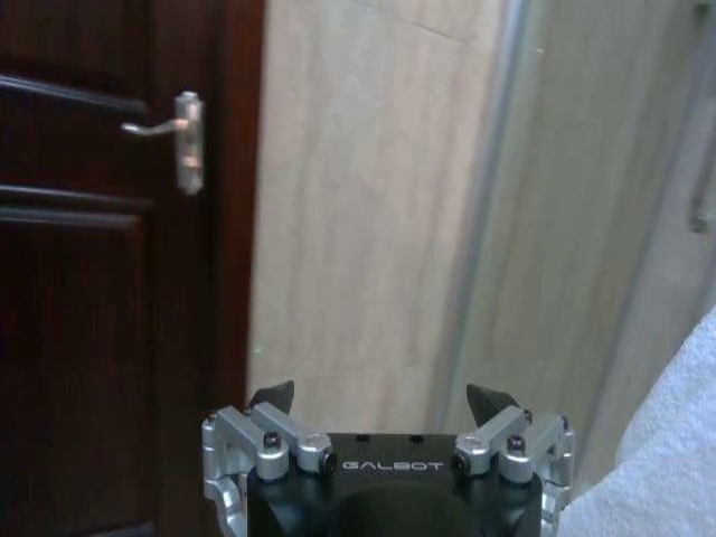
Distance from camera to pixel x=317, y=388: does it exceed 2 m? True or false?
false

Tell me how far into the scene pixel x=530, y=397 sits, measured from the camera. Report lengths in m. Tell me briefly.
Depth: 1.182 m.

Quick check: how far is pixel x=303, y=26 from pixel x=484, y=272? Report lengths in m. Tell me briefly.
Somewhere around 0.638 m.

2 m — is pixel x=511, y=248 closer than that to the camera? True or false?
true

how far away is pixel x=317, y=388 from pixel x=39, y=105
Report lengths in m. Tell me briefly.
Looks like 0.691 m.

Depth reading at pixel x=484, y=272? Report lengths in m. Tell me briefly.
0.990 m, roughly.

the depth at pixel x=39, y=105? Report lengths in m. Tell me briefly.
Roughly 0.658 m.

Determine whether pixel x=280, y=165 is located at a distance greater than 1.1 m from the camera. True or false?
false

